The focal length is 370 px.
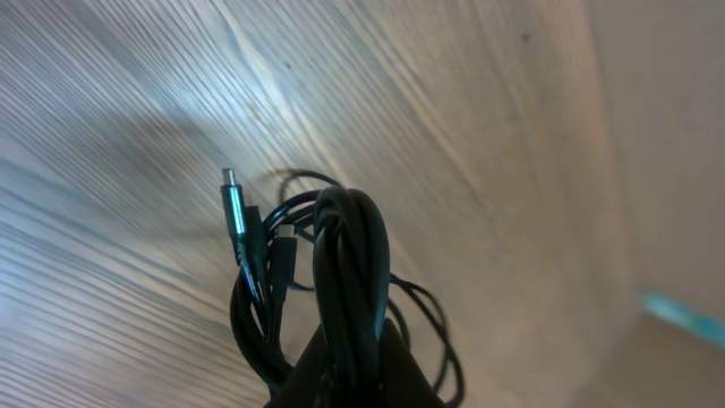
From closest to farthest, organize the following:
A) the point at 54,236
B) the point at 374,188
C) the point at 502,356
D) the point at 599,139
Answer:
the point at 54,236 < the point at 374,188 < the point at 599,139 < the point at 502,356

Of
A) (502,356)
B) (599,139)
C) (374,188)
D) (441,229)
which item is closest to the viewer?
(374,188)

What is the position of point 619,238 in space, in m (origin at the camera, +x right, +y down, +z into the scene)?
(0.465, 0.062, 0.667)

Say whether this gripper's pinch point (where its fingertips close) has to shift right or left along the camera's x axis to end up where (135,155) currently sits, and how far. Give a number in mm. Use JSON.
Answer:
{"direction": "left", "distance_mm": 165}

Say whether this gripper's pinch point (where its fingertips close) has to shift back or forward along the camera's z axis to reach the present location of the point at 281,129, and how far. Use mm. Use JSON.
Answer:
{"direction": "forward", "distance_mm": 217}

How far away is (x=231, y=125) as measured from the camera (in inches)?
11.49

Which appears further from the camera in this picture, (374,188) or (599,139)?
(599,139)

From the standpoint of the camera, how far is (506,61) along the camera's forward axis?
41.5cm

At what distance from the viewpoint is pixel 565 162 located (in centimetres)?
52.3

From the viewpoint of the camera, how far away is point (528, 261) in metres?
0.547

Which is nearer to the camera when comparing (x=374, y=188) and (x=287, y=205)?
(x=287, y=205)

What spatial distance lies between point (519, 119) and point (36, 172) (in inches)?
18.36

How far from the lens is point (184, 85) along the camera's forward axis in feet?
0.879

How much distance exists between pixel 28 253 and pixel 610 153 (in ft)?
2.308

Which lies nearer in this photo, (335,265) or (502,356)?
(335,265)

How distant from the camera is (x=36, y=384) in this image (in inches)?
10.86

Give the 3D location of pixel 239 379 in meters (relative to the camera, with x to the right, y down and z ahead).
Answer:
(-0.123, 0.172, 0.361)

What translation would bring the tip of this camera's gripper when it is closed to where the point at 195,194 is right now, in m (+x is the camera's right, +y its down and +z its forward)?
(-0.134, -0.042, 0.198)

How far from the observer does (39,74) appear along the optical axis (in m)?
0.229

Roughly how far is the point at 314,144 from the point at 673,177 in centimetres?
54.6

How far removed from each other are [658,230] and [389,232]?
1.780 feet

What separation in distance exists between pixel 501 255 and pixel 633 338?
0.559 meters

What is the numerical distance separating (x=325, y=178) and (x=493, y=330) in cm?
37.6

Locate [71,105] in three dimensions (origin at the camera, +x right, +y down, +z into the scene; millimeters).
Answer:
(-193, -65, 241)

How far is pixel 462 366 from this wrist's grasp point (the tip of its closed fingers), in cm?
51.2

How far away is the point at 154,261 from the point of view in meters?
0.292

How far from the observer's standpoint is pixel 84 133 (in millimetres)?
247
